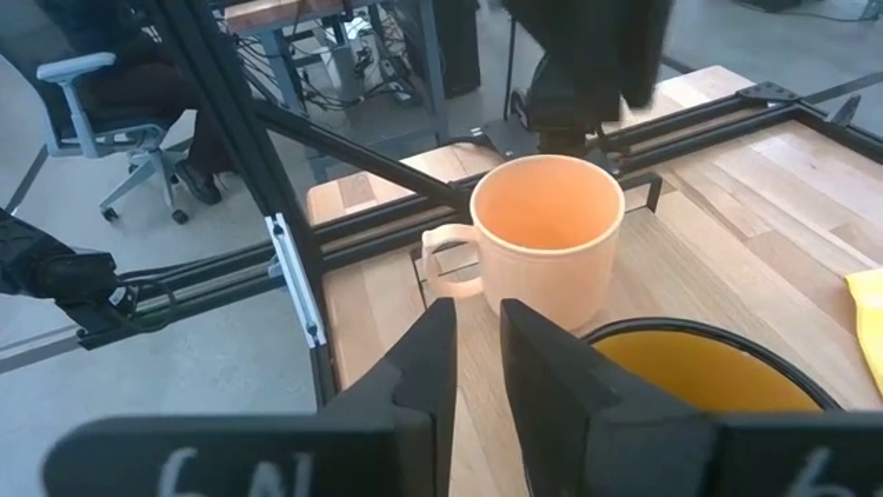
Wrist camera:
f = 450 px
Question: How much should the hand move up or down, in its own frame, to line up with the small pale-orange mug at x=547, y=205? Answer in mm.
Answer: Go 23 mm down.

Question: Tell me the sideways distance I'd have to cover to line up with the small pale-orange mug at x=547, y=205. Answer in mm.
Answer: 60 mm to the right, roughly.

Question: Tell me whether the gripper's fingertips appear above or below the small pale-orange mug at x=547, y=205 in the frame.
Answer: The gripper's fingertips appear below the small pale-orange mug at x=547, y=205 in the frame.

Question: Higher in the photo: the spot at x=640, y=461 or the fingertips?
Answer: In the photo, the fingertips appear higher than the spot at x=640, y=461.

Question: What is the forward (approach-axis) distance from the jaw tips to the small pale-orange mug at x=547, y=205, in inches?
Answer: Still 7.7 in.

